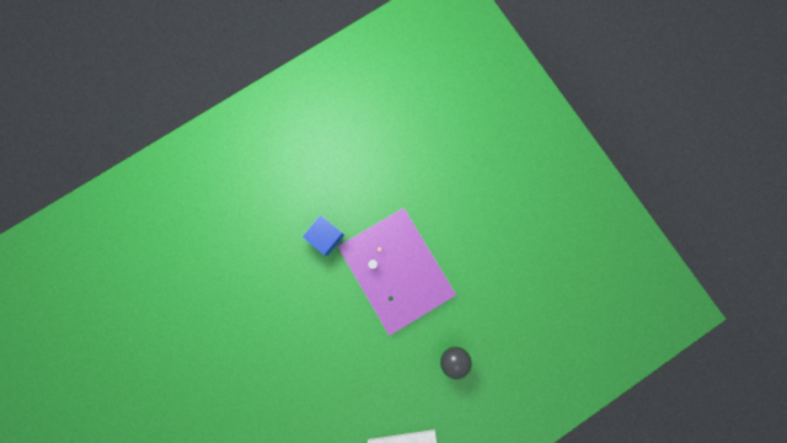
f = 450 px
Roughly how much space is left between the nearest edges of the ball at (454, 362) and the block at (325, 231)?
approx. 27.5 cm
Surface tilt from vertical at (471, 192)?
approx. 90 deg
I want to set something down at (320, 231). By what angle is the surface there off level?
approx. 0 deg
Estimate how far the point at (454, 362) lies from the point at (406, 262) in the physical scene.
approx. 19.7 cm
